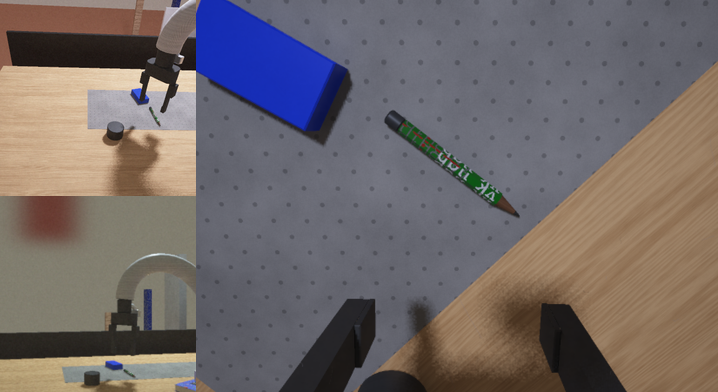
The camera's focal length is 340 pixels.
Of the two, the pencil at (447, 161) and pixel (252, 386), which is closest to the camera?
The pencil at (447, 161)
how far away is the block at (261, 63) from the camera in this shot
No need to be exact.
18cm
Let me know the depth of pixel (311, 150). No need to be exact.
21cm
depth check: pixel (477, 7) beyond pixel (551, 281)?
Nope
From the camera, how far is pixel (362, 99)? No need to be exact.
21cm
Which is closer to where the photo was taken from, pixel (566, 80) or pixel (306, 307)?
Pixel (566, 80)
